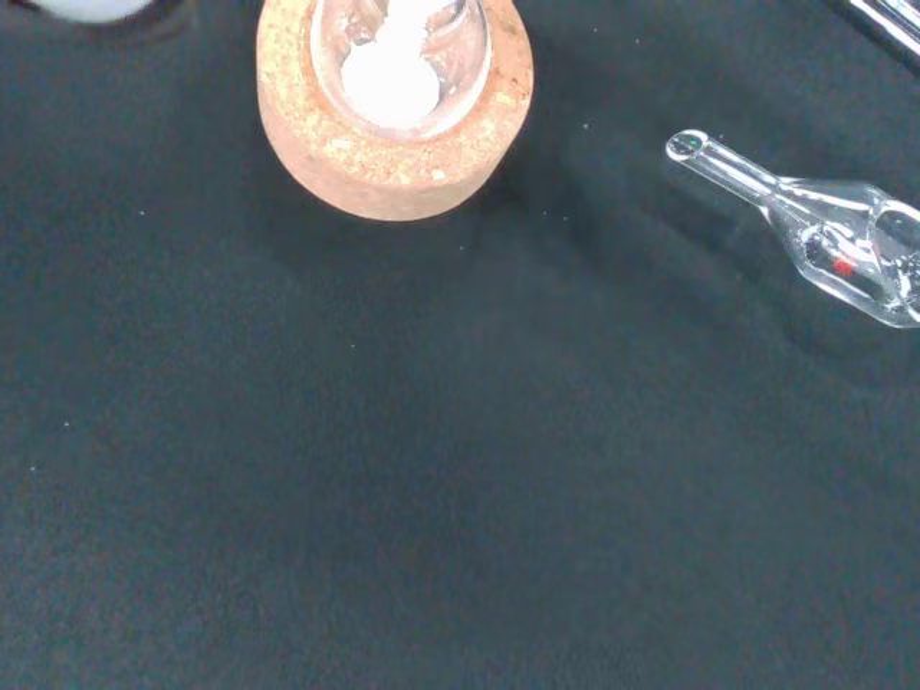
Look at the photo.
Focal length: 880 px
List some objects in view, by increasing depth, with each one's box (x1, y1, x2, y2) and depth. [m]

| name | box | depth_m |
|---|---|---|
| clear glass flask | [310, 0, 492, 139] | 0.242 |
| clear glass flask | [666, 129, 920, 328] | 0.287 |

